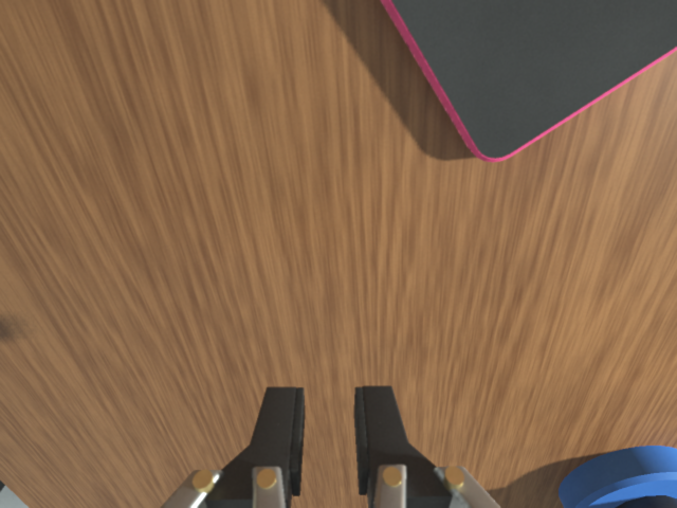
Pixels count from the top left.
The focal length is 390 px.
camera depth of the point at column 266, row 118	14 cm.
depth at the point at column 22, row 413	22 cm.
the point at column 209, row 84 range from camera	13 cm.
